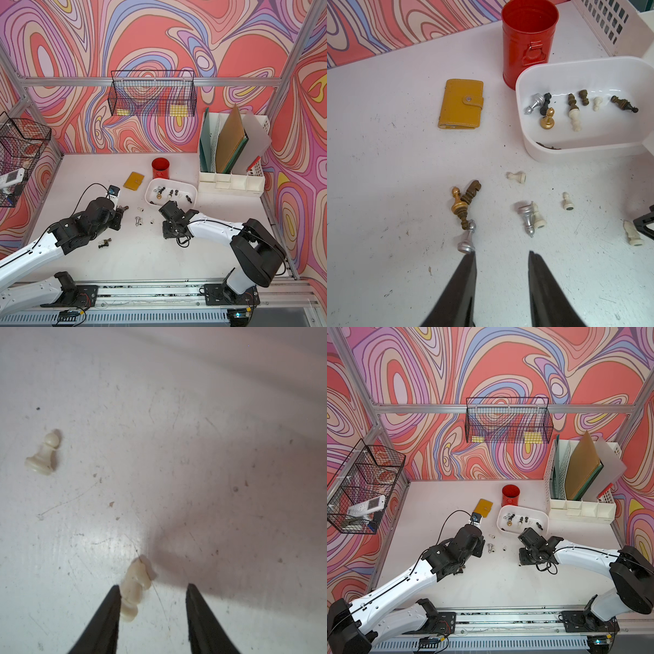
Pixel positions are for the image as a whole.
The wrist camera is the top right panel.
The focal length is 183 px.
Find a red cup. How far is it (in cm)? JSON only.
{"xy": [529, 42], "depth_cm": 29.4}
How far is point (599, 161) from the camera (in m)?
0.32
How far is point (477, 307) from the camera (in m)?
0.24
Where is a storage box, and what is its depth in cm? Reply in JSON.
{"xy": [589, 153], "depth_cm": 26.9}
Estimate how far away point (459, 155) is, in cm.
33.0
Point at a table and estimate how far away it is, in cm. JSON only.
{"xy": [351, 169], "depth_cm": 32.7}
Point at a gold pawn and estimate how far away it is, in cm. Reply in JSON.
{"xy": [458, 203], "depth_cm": 27.3}
